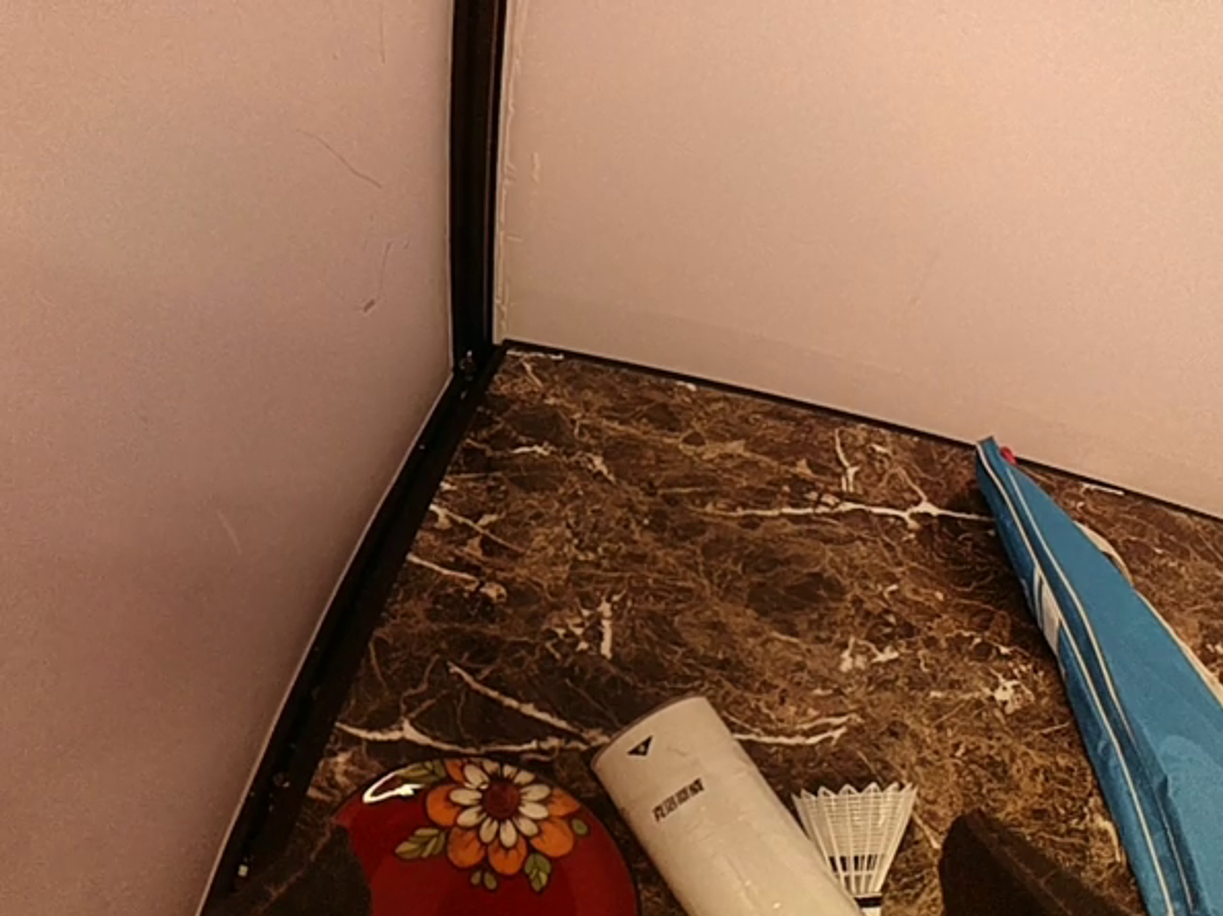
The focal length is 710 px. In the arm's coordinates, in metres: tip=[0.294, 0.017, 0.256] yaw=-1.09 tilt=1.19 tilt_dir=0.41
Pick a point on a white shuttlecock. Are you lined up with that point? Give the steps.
White shuttlecock: pixel (857, 828)
Spot straight below the gripper: below the image
Offset right in the image ≈ 0.131 m
Offset up in the image ≈ 0.070 m
Image right, in the arm's axes = (cos(yaw), sin(yaw)) = (cos(-1.09), sin(-1.09)) = (0.462, -0.887)
Image up, in the arm's axes = (-sin(yaw), cos(yaw)) = (0.887, 0.462)
Move = offset right × image right + offset up × image up = 0.131 × (0.462, -0.887) + 0.070 × (0.887, 0.462) = (0.123, -0.084) m
Target = tip + move = (0.294, 0.017) + (0.123, -0.084) = (0.417, -0.067) m
Length of the move = √(0.123² + (-0.084)²) = 0.149 m
Lined up (within 0.02 m)? 0.149 ≥ 0.02, so no
